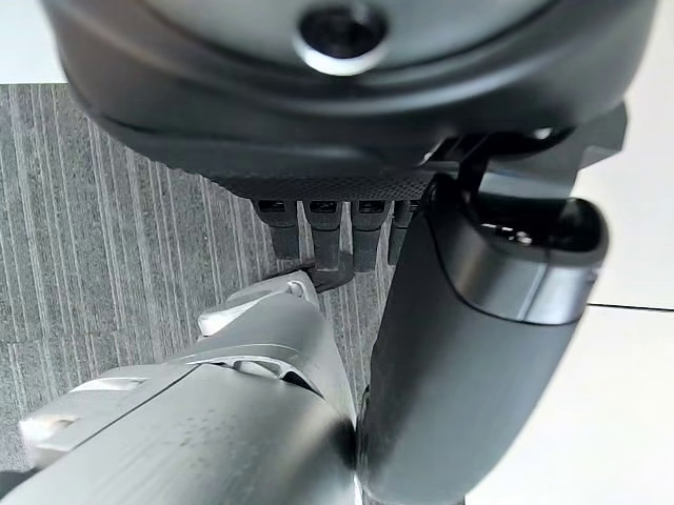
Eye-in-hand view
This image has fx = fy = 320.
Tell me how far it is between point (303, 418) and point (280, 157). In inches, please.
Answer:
Approximately 3.5 in.
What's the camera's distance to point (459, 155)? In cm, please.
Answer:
About 6.3 cm from the camera.
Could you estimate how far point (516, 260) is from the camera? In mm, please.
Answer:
That's 54 mm.
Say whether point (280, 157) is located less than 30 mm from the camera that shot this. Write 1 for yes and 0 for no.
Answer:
0
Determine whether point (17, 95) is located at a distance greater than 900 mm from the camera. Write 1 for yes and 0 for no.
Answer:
0
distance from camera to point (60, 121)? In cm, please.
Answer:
53.6 cm.
